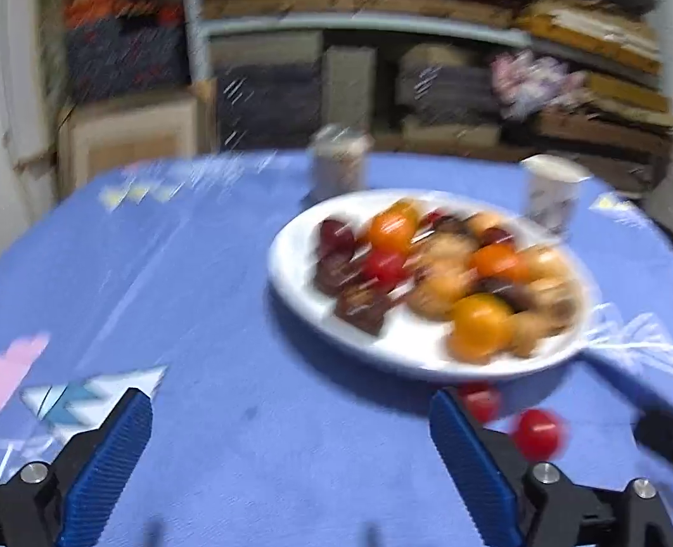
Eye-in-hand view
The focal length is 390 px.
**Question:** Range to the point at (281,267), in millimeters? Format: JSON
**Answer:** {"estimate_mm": 272}

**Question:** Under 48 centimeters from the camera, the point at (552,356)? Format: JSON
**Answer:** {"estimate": true}

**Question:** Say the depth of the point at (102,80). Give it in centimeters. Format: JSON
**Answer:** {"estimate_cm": 122.4}

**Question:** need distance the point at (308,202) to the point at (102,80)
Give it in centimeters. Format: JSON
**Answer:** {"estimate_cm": 136.5}

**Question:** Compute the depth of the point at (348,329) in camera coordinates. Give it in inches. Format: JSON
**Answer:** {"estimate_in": 9.4}

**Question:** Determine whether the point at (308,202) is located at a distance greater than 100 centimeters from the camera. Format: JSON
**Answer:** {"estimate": false}

